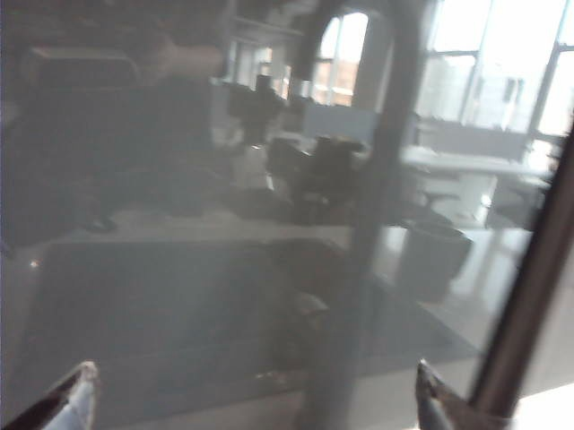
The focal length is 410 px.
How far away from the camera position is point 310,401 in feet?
0.87

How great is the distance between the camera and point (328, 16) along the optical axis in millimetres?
202

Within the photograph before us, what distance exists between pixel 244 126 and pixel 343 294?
0.12 metres

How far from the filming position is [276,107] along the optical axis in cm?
20.4

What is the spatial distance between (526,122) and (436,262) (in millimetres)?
106

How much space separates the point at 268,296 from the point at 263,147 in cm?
8.4

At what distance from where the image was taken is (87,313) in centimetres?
19.5

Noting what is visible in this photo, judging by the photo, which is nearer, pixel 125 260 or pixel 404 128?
pixel 125 260

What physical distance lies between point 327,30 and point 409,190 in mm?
104

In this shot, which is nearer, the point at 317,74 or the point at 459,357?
the point at 317,74

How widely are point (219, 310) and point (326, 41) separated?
5.91 inches

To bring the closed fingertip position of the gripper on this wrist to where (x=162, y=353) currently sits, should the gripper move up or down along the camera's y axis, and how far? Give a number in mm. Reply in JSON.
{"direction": "down", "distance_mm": 35}

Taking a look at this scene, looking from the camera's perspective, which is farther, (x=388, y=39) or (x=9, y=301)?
(x=388, y=39)

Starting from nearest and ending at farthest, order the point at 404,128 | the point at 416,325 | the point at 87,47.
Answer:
1. the point at 87,47
2. the point at 404,128
3. the point at 416,325

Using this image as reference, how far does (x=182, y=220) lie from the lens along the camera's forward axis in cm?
20.0

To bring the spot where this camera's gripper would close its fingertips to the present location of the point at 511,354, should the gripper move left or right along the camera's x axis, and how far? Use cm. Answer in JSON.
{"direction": "right", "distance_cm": 10.6}

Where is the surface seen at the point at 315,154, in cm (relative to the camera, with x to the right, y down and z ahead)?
(1.1, -3.3, 21.8)

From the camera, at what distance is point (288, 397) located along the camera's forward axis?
0.845 feet

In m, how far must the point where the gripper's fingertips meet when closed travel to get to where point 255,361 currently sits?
0.15

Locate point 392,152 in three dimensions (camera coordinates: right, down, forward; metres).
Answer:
(0.057, -0.037, 0.236)

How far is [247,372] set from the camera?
24.0 centimetres

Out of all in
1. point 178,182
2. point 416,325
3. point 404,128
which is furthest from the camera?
point 416,325

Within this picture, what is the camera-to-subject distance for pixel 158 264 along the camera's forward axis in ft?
0.66

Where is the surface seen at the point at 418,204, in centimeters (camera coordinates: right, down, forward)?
(7.7, -0.7, 25.3)

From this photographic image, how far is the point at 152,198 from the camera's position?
0.630ft

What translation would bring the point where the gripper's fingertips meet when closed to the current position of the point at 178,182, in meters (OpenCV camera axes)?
(-0.046, -0.054, 0.100)
